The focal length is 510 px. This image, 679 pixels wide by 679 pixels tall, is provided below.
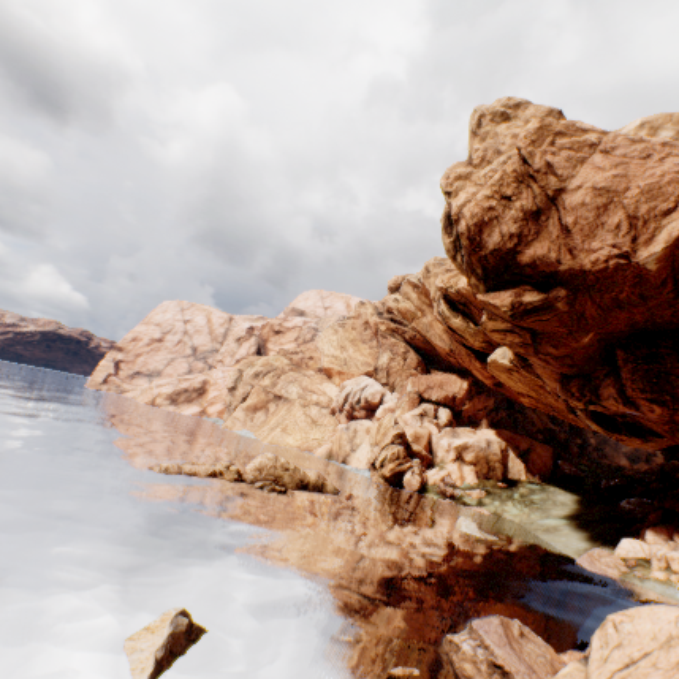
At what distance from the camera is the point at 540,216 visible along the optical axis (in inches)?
1427

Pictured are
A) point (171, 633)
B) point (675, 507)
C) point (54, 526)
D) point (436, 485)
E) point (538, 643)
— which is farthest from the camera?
point (436, 485)

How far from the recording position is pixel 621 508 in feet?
163

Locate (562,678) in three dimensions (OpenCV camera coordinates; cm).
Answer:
(402, 605, 900)

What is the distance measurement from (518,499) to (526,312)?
30863 millimetres

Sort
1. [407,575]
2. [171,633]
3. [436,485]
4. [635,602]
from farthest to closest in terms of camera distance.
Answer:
[436,485] → [635,602] → [407,575] → [171,633]

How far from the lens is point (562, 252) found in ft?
115

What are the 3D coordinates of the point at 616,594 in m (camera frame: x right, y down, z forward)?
(18.08, 16.51, 32.44)

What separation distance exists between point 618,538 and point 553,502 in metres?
13.9

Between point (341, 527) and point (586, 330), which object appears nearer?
point (341, 527)

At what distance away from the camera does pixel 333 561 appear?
89.6 ft

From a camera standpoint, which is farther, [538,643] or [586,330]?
[586,330]

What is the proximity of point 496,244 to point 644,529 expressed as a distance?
26897 mm

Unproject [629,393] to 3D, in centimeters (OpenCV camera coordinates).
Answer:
(2272, 417, 3874)

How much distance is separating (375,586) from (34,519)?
53.6ft

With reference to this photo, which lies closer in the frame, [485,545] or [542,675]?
[542,675]

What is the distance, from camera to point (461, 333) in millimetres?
64052

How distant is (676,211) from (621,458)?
188 ft

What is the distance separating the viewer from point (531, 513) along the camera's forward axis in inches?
2201

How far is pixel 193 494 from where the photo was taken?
3590 centimetres

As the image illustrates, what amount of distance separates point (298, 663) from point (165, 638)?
4.22 metres

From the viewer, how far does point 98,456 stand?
4216 cm

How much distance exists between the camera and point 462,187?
42.1 metres
